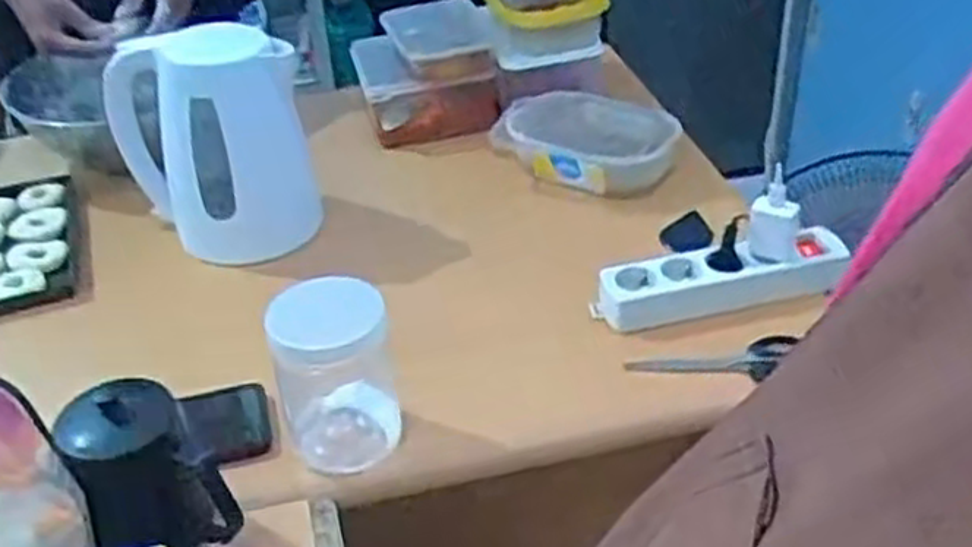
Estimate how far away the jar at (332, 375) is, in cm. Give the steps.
Endpoints: (314, 278), (359, 472)
True size ≈ 15.5 cm
Size in pixels = √((359 − 314)² + (472 − 278)²) = 199 px
Focal length ≈ 1030 px
Distance from the camera = focal length × true size / size in pixels = 1030 × 15.5 / 199 = 80.2 cm
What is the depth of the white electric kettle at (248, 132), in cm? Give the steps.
Endpoints: (213, 22), (213, 263)
True size ≈ 24.2 cm
Size in pixels = 263 − 22 = 241 px
Distance from the camera = focal length × true size / size in pixels = 1030 × 24.2 / 241 = 103.4 cm
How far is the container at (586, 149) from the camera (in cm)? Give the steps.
Endpoints: (501, 117), (673, 163)
True size ≈ 20.1 cm
Size in pixels = √((673 − 501)² + (163 − 117)²) = 178 px
Distance from the camera = focal length × true size / size in pixels = 1030 × 20.1 / 178 = 116.3 cm
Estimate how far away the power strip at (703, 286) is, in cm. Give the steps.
Endpoints: (589, 306), (850, 255)
True size ≈ 24.3 cm
Size in pixels = √((850 − 589)² + (306 − 255)²) = 266 px
Distance from the camera = focal length × true size / size in pixels = 1030 × 24.3 / 266 = 94.1 cm
